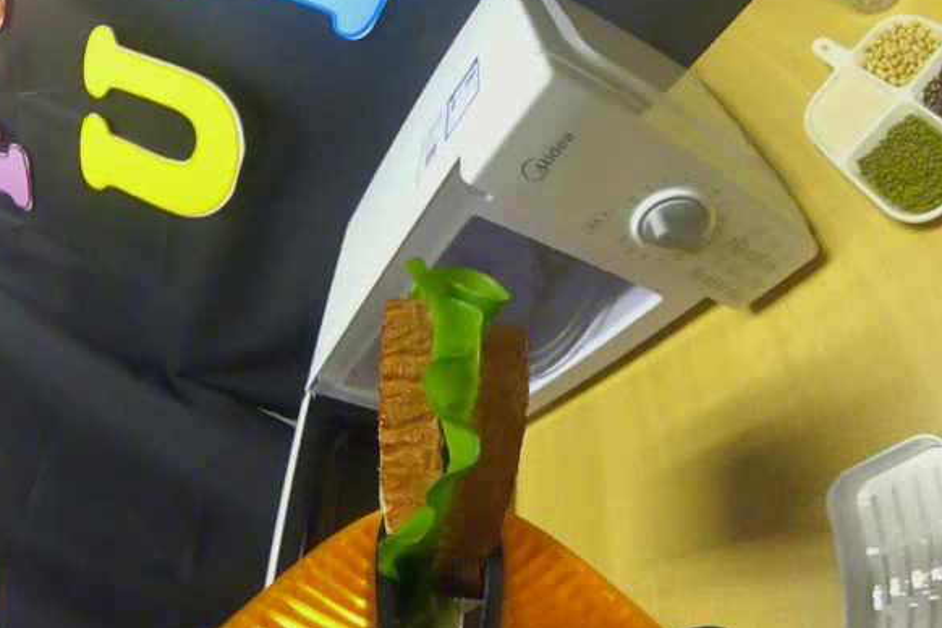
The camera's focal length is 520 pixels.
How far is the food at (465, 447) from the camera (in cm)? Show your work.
Real span ~ 3.1 cm
Endpoints: (380, 447), (518, 448)
Span in pixels = sqrt((518 - 380)**2 + (448 - 447)**2) = 138 px
Distance from the camera = focal length * real span / span in pixels = 520 * 3.1 / 138 = 11.7 cm
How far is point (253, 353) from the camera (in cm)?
94.4
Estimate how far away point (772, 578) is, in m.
0.231
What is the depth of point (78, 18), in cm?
48.8
